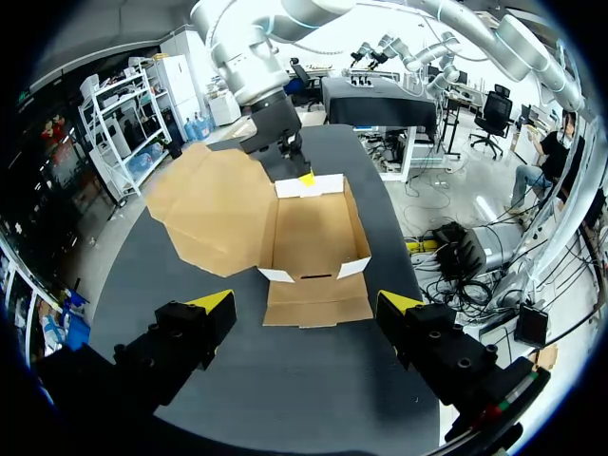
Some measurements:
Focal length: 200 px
Where along the depth axis is the point at [319, 199], counting from the camera?
Around 39.5 centimeters

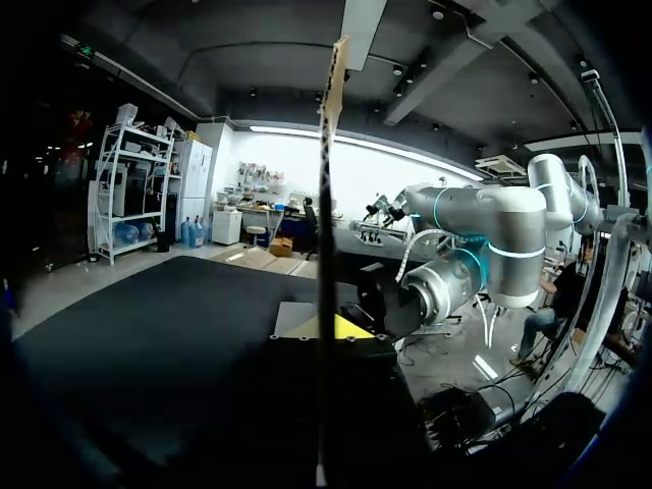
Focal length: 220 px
Where along the depth axis is the point at [198, 153], counting from the camera?
Around 351.9 centimeters

